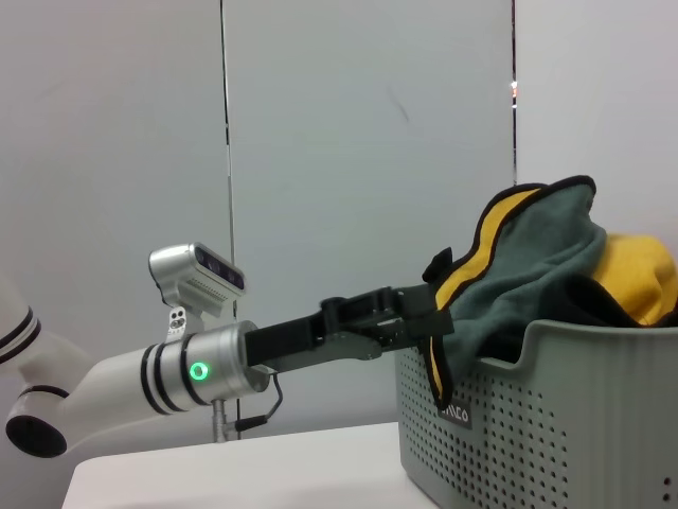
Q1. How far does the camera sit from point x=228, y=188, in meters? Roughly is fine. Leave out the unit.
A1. 0.78

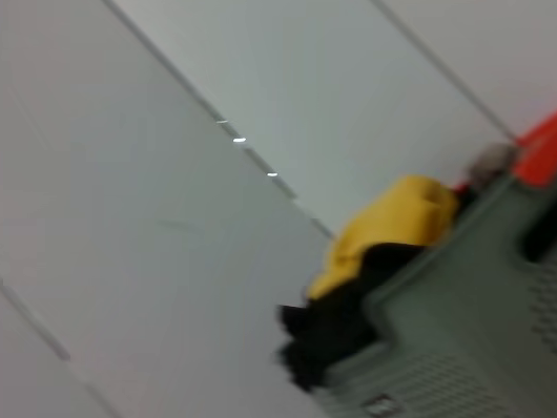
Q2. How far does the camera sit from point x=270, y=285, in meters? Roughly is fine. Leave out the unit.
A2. 0.92

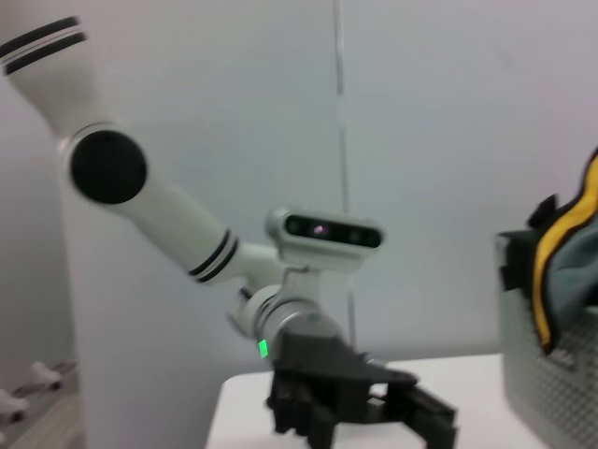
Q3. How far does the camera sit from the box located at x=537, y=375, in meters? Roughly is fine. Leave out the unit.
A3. 0.56

